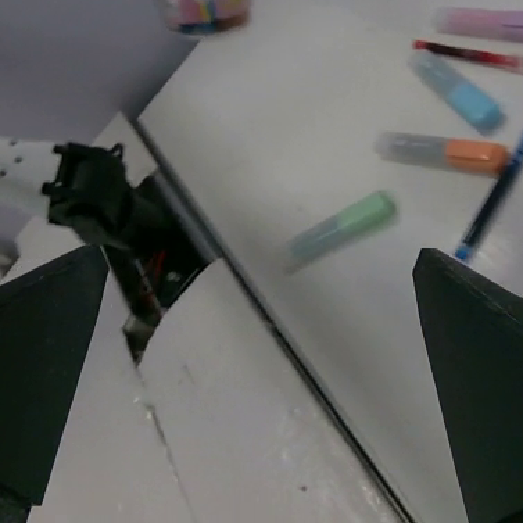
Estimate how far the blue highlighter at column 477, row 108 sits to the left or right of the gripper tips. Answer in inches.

6.4 inches right

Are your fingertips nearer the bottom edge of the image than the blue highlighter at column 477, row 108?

yes

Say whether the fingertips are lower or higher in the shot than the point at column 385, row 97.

lower

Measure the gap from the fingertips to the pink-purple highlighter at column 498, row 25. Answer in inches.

15.7 inches

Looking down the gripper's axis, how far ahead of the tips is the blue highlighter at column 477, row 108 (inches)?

9.7 inches

